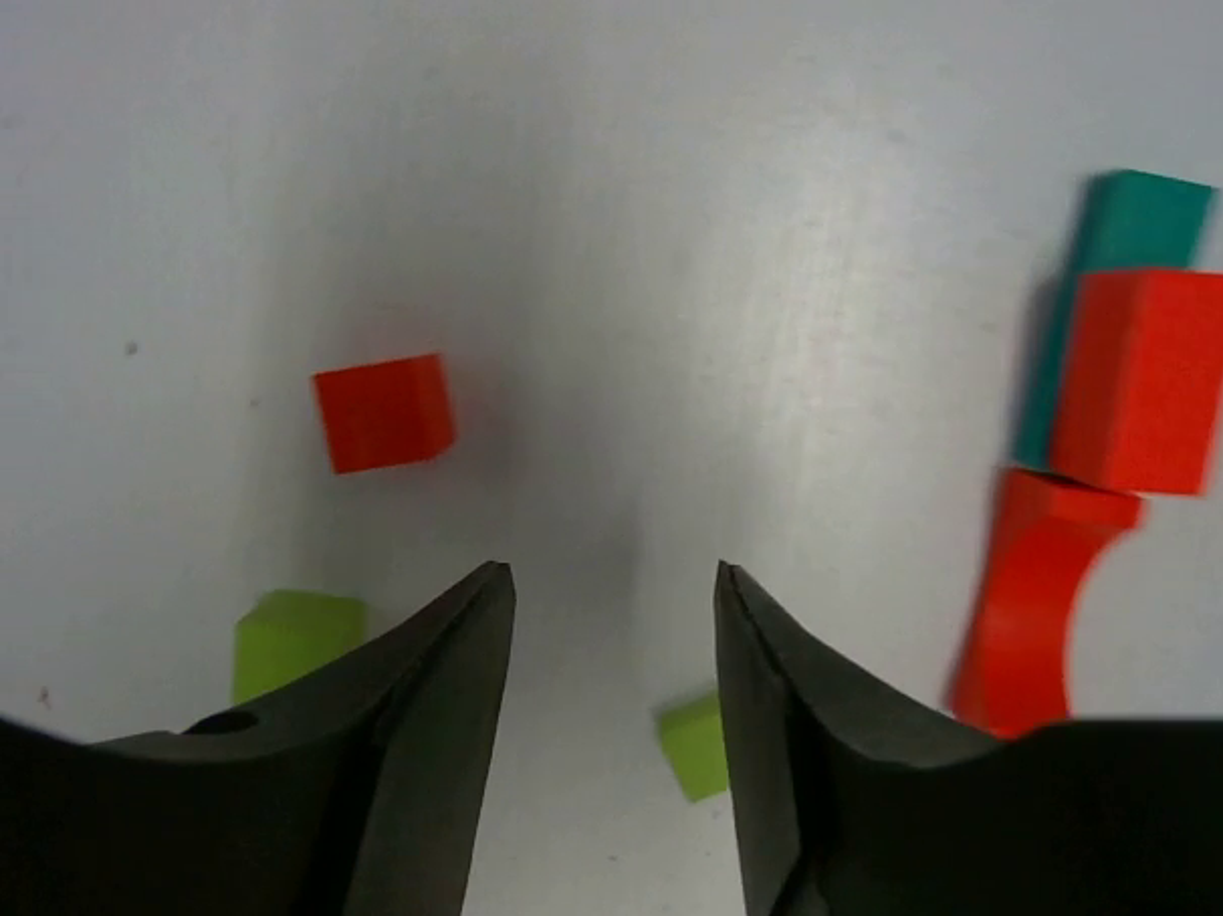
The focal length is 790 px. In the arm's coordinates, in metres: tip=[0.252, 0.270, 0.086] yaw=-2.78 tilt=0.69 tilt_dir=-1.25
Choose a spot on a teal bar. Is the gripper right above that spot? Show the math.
Teal bar: pixel (1141, 220)
Spot straight below the gripper: (614, 506)
Gap right in the image ≈ 0.129 m
Gap up in the image ≈ 0.075 m
Image right, in the arm's axes = (cos(yaw), sin(yaw)) = (cos(-2.78), sin(-2.78)) = (-0.935, -0.354)
Image up, in the arm's axes = (-sin(yaw), cos(yaw)) = (0.354, -0.935)
Move = gap right × image right + gap up × image up = 0.129 × (-0.935, -0.354) + 0.075 × (0.354, -0.935) = (-0.094, -0.116) m
New position = tip + move = (0.252, 0.270) + (-0.094, -0.116) = (0.158, 0.154) m
Length of the move = √((-0.094)² + (-0.116)²) = 0.149 m
Lined up (within 0.02 m)? 0.149 ≥ 0.02, so no
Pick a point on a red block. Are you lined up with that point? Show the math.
Red block: pixel (388, 412)
Spot straight below the gripper: (614, 506)
Gap right in the image ≈ -0.055 m
Gap up in the image ≈ 0.028 m
Image right, in the arm's axes = (cos(yaw), sin(yaw)) = (cos(-2.78), sin(-2.78)) = (-0.935, -0.354)
Image up, in the arm's axes = (-sin(yaw), cos(yaw)) = (0.354, -0.935)
Move = gap right × image right + gap up × image up = -0.055 × (-0.935, -0.354) + 0.028 × (0.354, -0.935) = (0.061, -0.007) m
New position = tip + move = (0.252, 0.270) + (0.061, -0.007) = (0.313, 0.263) m
Length of the move = √(0.061² + (-0.007)²) = 0.061 m
Lined up (within 0.02 m)? 0.061 ≥ 0.02, so no
